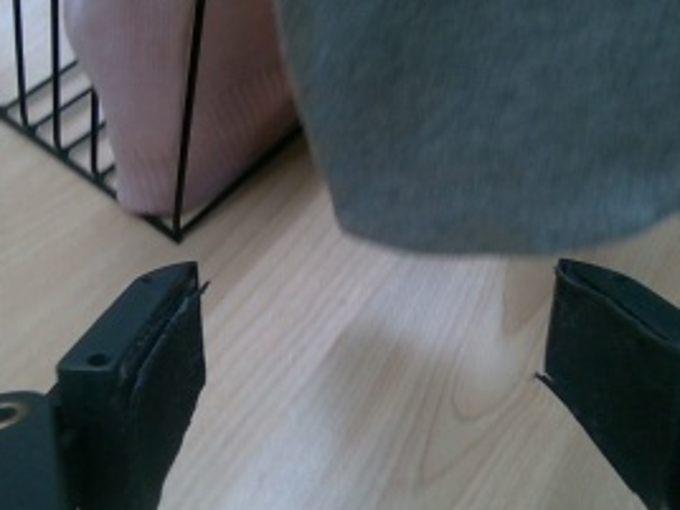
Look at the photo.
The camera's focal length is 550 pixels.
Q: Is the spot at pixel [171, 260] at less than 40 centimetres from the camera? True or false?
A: true
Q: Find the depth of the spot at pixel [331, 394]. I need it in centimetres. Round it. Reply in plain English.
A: The spot at pixel [331, 394] is at a depth of 21 centimetres.
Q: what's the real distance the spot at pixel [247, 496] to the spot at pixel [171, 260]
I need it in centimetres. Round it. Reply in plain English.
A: Going straight from the spot at pixel [247, 496] to the spot at pixel [171, 260] covers 11 centimetres.
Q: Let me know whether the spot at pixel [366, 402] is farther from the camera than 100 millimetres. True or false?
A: true
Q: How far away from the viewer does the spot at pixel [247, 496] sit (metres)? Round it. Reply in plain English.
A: In this image, the depth of the spot at pixel [247, 496] is roughly 0.19 metres.
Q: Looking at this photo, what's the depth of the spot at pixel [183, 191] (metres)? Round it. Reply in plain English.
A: The depth of the spot at pixel [183, 191] is 0.26 metres.
